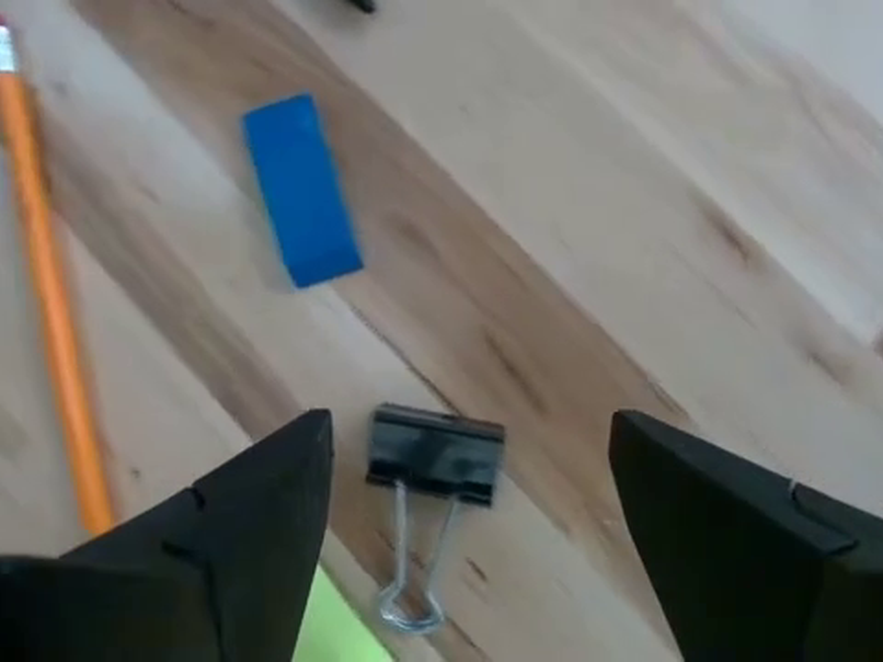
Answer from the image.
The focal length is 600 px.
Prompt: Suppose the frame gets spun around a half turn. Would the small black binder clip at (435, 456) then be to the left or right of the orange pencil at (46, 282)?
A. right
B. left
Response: B.

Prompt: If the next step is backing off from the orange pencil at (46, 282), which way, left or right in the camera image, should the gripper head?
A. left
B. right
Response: B.

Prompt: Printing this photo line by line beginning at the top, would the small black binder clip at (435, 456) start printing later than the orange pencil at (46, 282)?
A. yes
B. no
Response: A.

